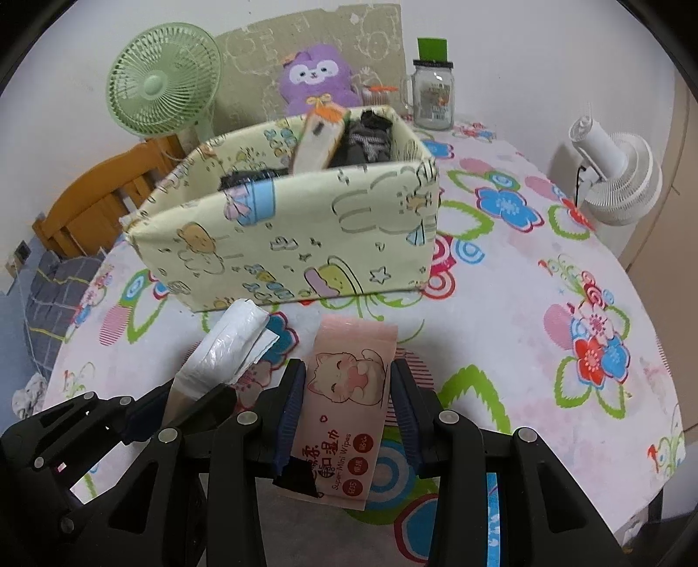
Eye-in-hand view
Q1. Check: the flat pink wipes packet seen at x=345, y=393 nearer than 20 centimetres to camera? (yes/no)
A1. yes

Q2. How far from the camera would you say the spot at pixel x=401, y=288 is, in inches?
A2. about 7.1 inches

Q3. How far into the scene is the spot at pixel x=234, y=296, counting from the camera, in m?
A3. about 0.182 metres

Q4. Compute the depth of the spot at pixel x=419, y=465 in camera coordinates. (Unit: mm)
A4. about 64 millimetres

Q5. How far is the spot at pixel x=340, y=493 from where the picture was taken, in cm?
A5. about 9.8 centimetres

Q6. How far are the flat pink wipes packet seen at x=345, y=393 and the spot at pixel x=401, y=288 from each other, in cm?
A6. about 9.1 centimetres

